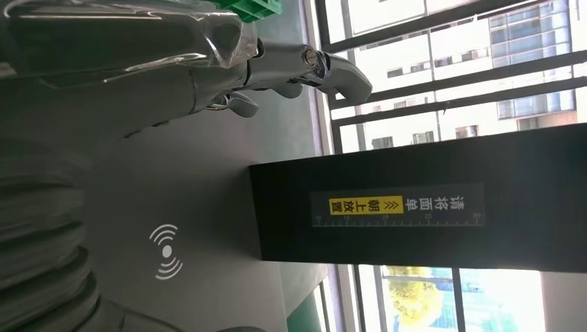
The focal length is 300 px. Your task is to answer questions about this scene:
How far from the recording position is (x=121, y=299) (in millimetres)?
219
